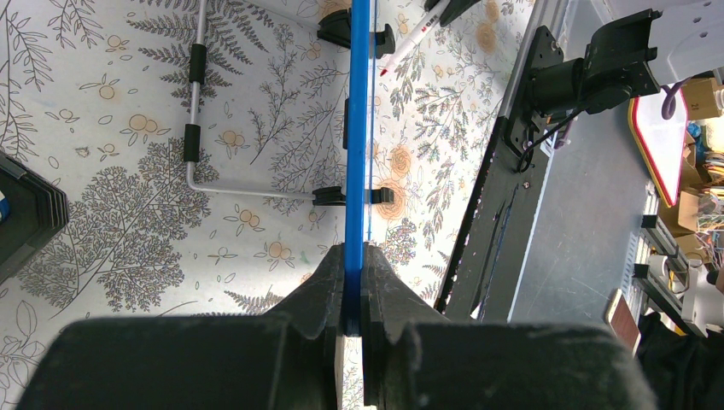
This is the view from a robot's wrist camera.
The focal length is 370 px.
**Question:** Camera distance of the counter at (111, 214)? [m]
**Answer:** 0.234 metres.

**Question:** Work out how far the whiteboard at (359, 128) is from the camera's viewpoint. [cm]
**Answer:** 10.7 centimetres.

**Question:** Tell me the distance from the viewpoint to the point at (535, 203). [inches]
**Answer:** 20.5 inches.

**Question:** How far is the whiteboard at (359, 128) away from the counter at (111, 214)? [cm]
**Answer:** 20.7 centimetres.

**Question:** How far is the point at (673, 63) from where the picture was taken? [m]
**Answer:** 0.365 metres.

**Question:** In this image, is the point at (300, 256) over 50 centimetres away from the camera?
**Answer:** No.

